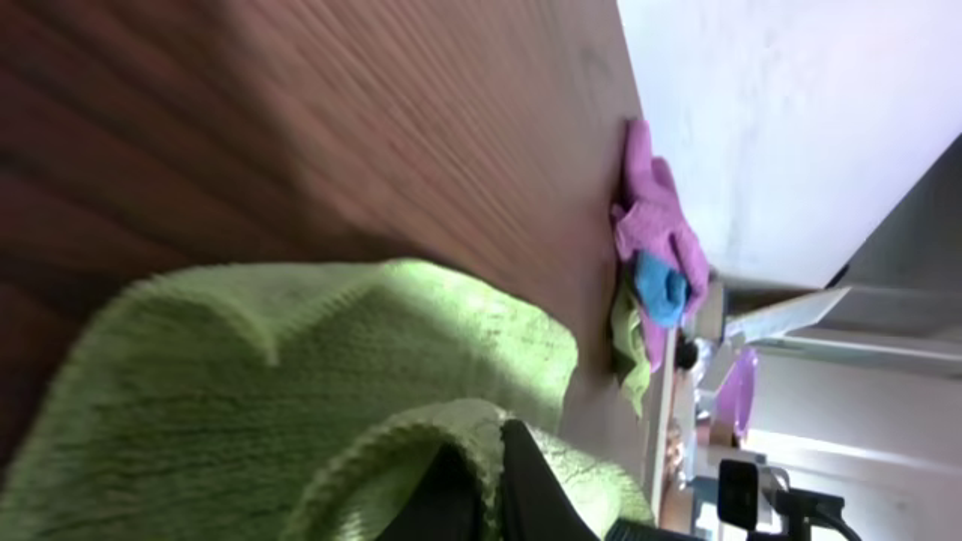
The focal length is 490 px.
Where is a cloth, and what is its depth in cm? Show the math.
Pixel: (659, 280)
Endpoints: (647, 312), (670, 267)
Size in the image = √((670 − 647)² + (312 − 267)²) = 51 px
Physical size ≈ 5.3 cm
Distance from the camera = focal length × physical size ÷ size in the image = 490 × 5.3 ÷ 51 = 50.9 cm
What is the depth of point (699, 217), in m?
0.974
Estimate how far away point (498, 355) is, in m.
0.244
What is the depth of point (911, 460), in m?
2.601
